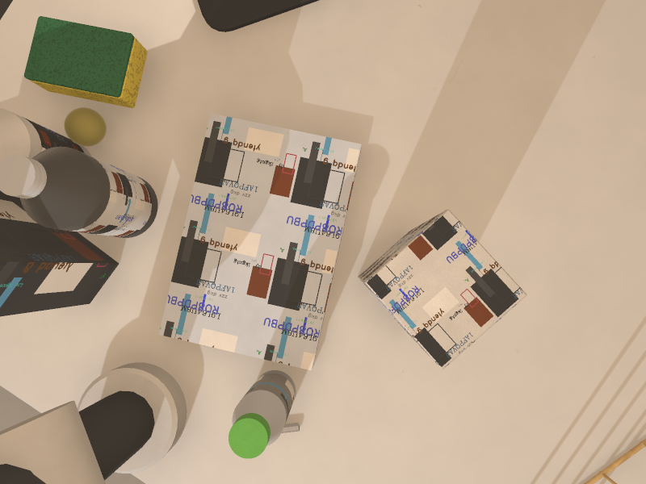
Tell me whether the surface at [77, 110] is closer to the camera than the bottle located at [262, 414]. (yes/no)
no
From this vantage point, how far off is the book located at [261, 240] in mm? A rough figure will do.
Looking through the camera, the book located at [261, 240] is about 484 mm away.
please estimate depth for the ball located at [85, 127]
Give it in mm. A rough figure will do.
Looking through the camera, the ball located at [85, 127] is about 480 mm away.
What's the distance between the box located at [442, 287] and the bottle located at [262, 414] in mm? A rough figure will do.
As the crow flies, the box located at [442, 287] to the bottle located at [262, 414] is 181 mm.
